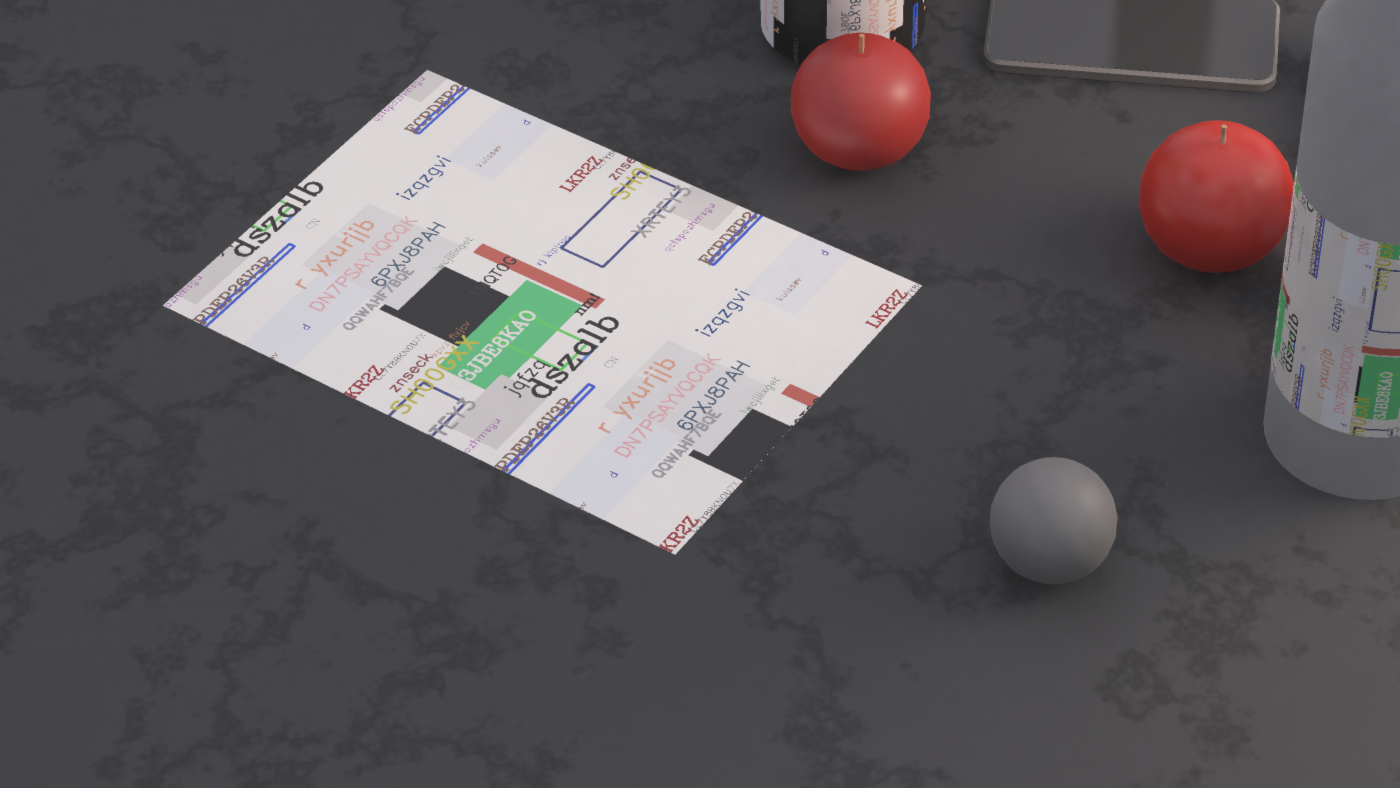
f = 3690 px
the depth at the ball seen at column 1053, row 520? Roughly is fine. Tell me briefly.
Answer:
About 1.6 meters.
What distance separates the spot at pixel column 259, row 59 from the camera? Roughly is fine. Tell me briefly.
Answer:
Maybe 1.9 meters.
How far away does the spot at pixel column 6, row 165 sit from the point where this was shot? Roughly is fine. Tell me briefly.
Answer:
It's about 1.8 meters away.
